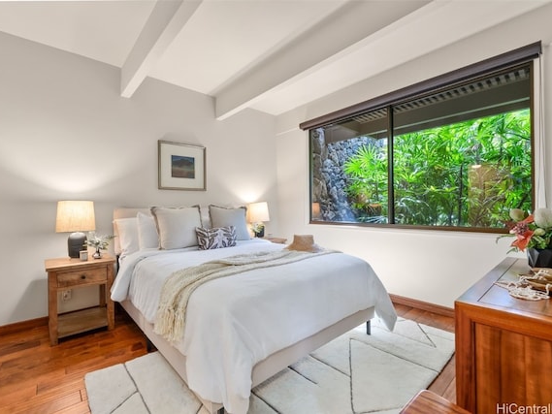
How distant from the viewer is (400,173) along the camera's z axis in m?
3.31

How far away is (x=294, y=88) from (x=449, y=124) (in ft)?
6.37

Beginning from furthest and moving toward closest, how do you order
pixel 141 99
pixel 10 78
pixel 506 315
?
pixel 141 99
pixel 10 78
pixel 506 315

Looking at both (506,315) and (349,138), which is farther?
(349,138)

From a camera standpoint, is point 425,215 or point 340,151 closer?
point 425,215

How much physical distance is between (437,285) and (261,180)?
285cm

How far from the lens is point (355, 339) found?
2324 millimetres

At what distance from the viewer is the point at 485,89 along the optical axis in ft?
8.92

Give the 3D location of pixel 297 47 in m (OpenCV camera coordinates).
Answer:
(0.21, -1.60, 2.66)

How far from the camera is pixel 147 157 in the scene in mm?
3248

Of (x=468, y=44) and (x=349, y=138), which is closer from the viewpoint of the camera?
(x=468, y=44)

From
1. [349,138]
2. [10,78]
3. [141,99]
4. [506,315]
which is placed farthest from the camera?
[349,138]

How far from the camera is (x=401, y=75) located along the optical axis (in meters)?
3.10

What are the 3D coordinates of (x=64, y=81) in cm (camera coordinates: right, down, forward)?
(-222, -131, 268)

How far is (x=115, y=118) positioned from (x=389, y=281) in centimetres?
380

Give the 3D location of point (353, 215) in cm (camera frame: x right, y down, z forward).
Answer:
(110, 13, 382)

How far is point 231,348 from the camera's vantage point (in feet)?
4.29

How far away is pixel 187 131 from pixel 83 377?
2887 millimetres

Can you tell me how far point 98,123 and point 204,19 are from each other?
64.7 inches

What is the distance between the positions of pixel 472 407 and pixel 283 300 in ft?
3.01

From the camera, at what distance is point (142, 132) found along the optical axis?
126 inches

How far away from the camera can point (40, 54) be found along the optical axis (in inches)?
100

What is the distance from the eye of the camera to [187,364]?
55.2 inches
